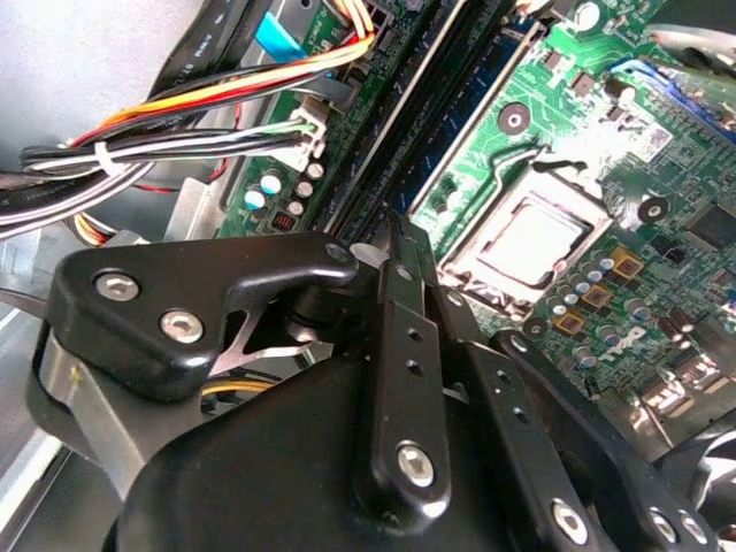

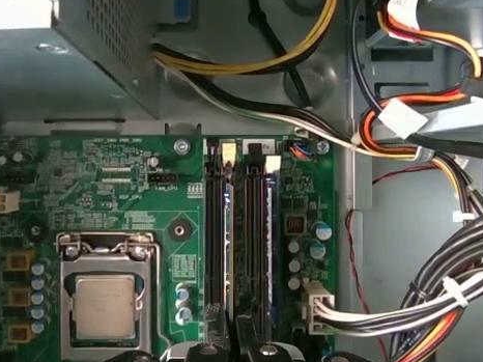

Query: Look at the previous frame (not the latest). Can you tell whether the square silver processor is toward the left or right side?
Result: right
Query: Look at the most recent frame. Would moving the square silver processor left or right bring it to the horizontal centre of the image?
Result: right
